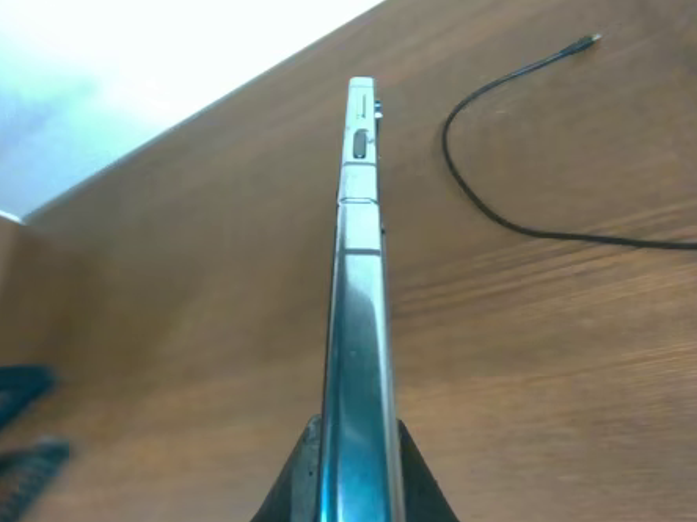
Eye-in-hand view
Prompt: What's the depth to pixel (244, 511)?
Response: Maybe 44.4 cm.

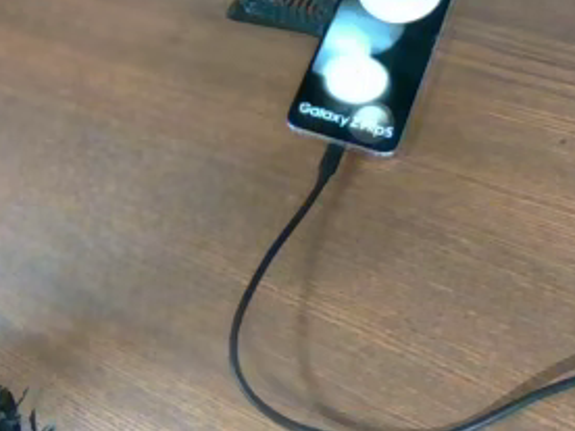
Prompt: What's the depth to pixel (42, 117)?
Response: Maybe 51.1 cm.

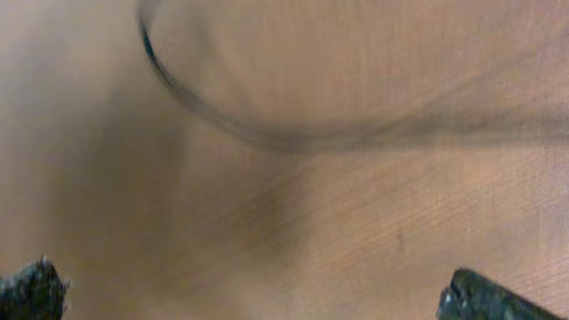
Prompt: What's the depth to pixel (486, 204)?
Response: Maybe 18.7 cm.

